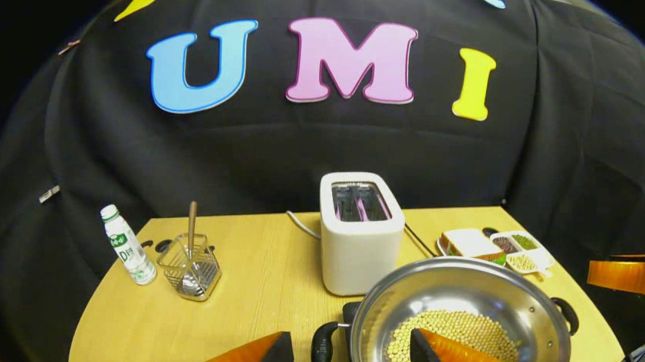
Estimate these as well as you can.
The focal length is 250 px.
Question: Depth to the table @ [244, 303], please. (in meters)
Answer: 0.366

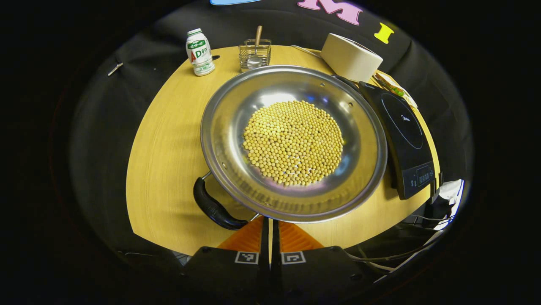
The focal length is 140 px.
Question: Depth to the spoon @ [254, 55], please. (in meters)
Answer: 0.258

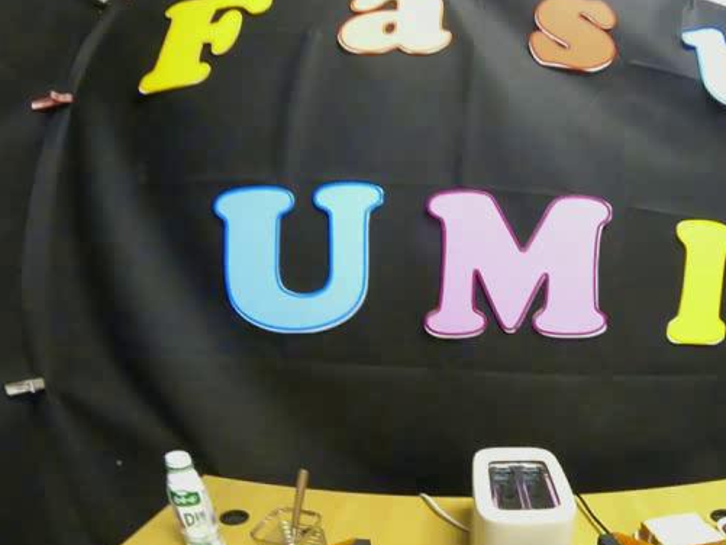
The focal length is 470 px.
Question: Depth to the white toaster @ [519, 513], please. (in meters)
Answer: 0.430

